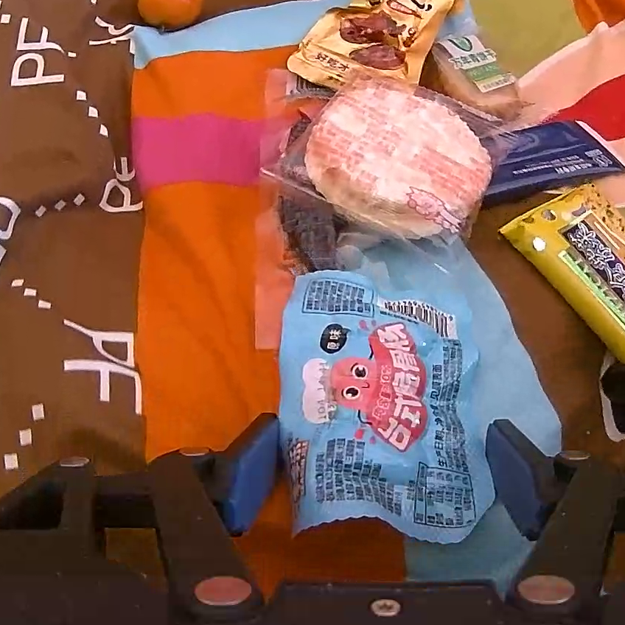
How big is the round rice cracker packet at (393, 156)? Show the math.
Physical size: about 7.1 cm
Endpoints: (312, 126), (484, 190)
Apparent size = sqrt((484 - 312)^2 + (190 - 126)^2) = 184 px
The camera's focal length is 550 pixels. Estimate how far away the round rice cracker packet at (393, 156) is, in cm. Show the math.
Depth = focal length * physical size / apparent size = 550 * 7.1 / 184 = 21.2 cm
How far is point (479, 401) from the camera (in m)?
0.173
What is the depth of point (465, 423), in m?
0.148
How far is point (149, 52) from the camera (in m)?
0.237
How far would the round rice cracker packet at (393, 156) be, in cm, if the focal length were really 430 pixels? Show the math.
Depth = focal length * physical size / apparent size = 430 * 7.1 / 184 = 16.6 cm
